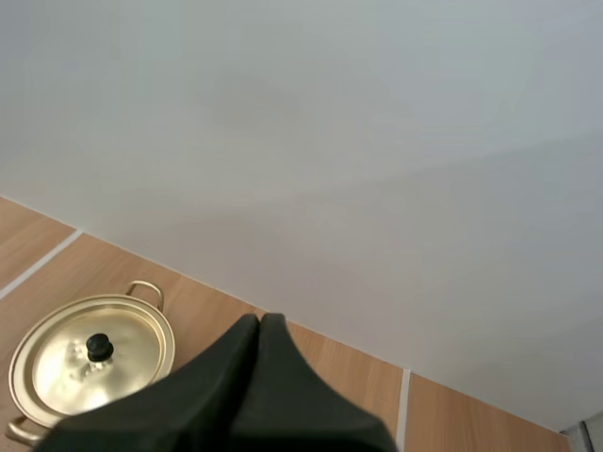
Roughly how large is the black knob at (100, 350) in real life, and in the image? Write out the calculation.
True size ≈ 3.4 cm
Opposite edges: (97, 333), (102, 361)
Apparent size = √((102 - 97)² + (361 - 333)²) = 28 px
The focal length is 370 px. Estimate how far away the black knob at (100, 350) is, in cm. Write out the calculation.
Distance = focal length · true size / apparent size = 370 · 3.4 / 28 = 44.9 cm
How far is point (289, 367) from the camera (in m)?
0.078
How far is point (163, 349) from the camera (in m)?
0.455
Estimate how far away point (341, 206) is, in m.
0.442
